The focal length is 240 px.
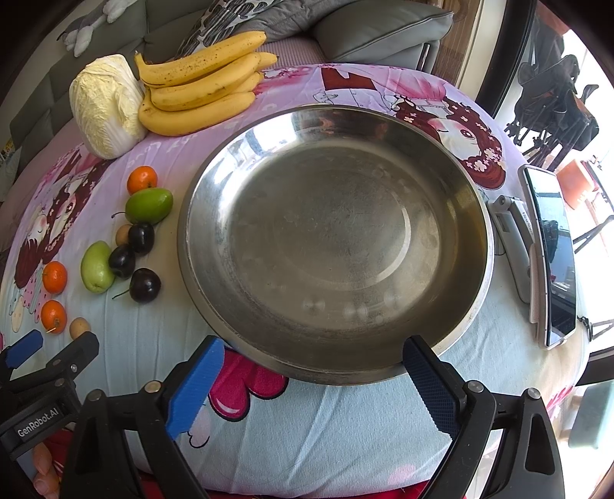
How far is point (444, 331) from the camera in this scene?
0.116 metres

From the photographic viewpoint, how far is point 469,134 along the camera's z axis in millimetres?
217

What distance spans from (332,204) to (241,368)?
0.138 metres

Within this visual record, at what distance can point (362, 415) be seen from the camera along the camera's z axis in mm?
119

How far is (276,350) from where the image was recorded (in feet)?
0.398

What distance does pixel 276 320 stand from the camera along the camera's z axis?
149 mm

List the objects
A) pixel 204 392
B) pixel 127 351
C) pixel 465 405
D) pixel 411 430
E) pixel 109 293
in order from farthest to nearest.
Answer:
pixel 109 293 → pixel 127 351 → pixel 411 430 → pixel 204 392 → pixel 465 405

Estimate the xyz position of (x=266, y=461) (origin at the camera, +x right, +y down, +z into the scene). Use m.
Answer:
(-0.028, 0.118, 0.108)

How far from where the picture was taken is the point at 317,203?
0.185 meters

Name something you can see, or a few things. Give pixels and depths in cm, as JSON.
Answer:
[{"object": "steel bowl", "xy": [383, 127], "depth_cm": 18.8}]

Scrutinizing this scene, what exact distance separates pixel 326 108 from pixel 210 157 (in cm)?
11.7

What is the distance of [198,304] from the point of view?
0.123 m

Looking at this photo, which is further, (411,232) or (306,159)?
(306,159)

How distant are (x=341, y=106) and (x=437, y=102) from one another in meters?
0.200

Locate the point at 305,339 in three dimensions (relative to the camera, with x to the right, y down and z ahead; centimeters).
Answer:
(-0.4, 4.2, 14.1)

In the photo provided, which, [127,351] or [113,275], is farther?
[113,275]

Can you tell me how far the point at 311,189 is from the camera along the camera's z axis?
0.190m

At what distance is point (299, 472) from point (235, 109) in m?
0.371
